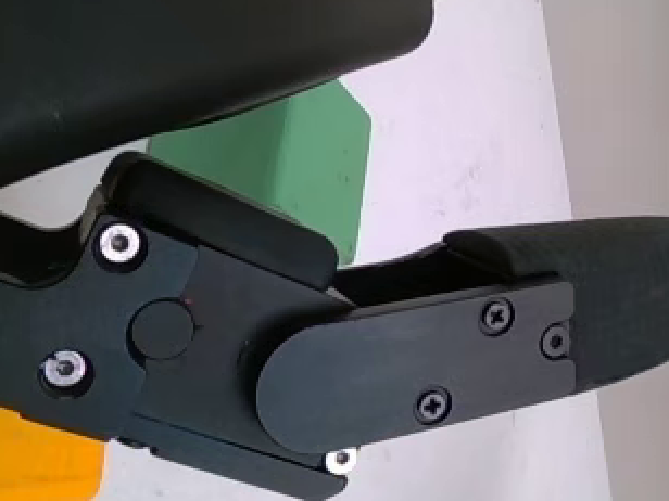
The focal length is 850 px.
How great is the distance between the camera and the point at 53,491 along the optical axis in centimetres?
14.0

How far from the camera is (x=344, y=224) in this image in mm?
241

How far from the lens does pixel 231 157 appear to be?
0.216 m

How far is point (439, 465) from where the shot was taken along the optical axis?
388 millimetres

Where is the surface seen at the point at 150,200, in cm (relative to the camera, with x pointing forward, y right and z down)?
(7.9, -1.7, -0.5)

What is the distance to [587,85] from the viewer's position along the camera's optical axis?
0.545 meters

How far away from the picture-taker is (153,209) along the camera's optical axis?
7.9 cm

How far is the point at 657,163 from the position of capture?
1.779ft

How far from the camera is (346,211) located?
0.241m

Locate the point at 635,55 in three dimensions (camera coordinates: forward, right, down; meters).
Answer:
(0.524, 0.188, -0.122)

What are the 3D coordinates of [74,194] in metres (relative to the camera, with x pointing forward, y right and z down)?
(0.204, -0.062, -0.014)

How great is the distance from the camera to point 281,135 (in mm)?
216
